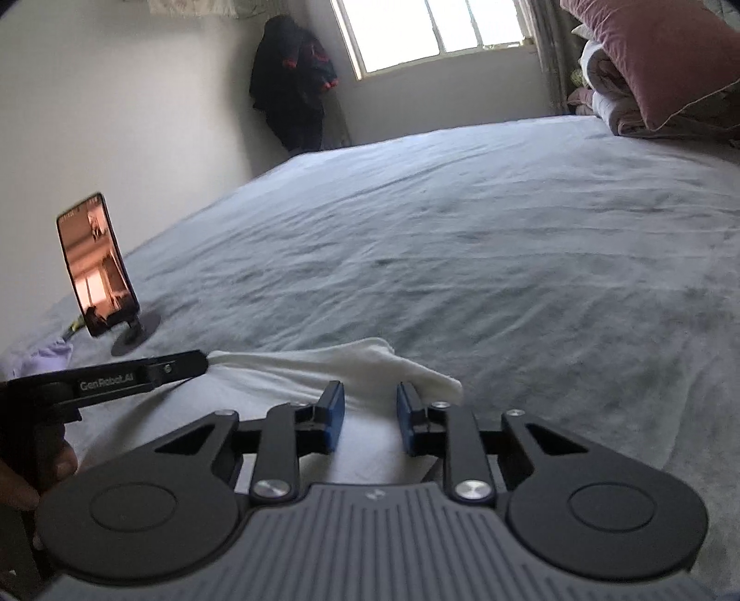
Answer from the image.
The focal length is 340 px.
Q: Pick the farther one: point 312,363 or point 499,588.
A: Point 312,363 lies farther out.
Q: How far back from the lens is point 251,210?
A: Estimated at 78.9 centimetres.
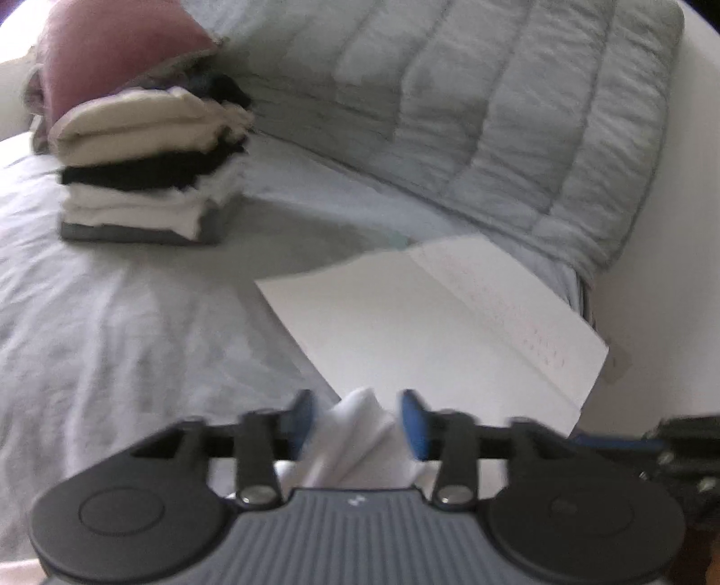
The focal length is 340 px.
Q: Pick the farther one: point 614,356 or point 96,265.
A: Point 614,356 lies farther out.
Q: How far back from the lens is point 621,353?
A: Estimated at 54.3 centimetres.
